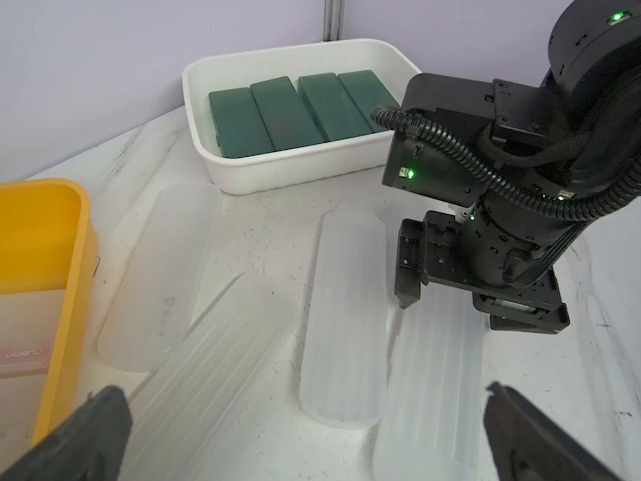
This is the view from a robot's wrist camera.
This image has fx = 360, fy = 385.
1. sideways move needed to align with the white storage box near (273, 170) (centimeters)?
left 4.9 centimetres
2. What's the distance to the white storage box near (273, 170) from the camera position (centimeters)?
44.1 centimetres
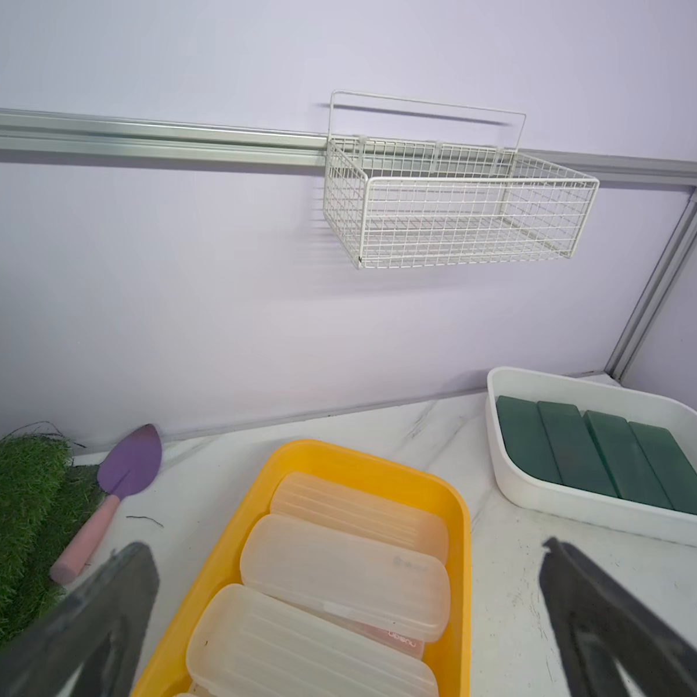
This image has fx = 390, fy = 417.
3. sideways move needed to align with the yellow tray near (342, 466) (centimeters)?
left 1.7 centimetres
4. What's the distance to the yellow tray from the camera position (centimeters)?
52.0 centimetres
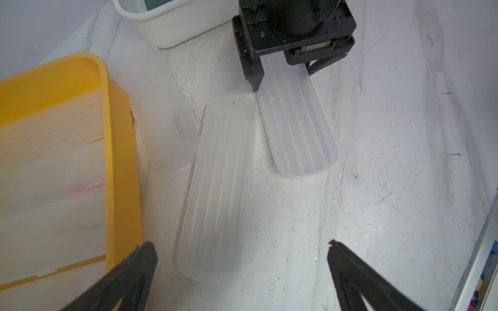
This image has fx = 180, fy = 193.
5. sideways move needed to align with the yellow box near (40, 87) (centimeters)?
left 30.1 centimetres
6. What's the distance to the yellow box from the camera position (centimeters)?
25.7 centimetres
